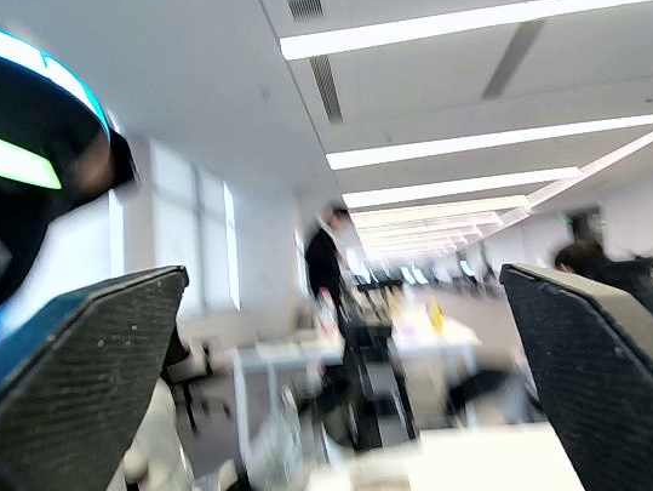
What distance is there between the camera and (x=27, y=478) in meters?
0.041

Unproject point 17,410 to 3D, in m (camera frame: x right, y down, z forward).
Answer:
(-0.034, 0.018, 0.041)

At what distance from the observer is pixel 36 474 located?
0.139 ft

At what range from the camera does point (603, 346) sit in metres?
0.058

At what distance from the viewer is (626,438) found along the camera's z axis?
50mm

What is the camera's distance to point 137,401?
68 mm

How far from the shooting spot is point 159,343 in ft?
0.256

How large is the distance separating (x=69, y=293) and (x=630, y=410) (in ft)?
0.275

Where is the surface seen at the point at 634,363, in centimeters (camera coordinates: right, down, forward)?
(4.4, 1.7, 5.2)

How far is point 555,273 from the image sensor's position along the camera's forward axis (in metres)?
0.086

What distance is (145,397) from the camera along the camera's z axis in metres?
0.073

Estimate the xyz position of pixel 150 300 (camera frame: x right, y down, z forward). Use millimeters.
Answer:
(-34, 11, 73)

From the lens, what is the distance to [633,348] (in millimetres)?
52
